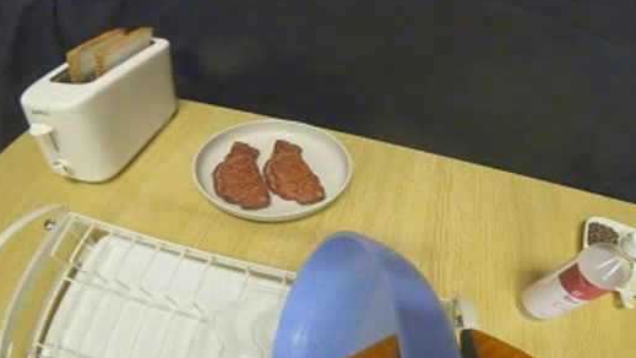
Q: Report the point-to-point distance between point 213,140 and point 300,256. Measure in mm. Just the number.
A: 212
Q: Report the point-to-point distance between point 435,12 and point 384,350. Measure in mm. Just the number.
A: 472
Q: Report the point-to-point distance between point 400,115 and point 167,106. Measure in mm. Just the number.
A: 349
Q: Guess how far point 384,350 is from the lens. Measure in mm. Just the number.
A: 120
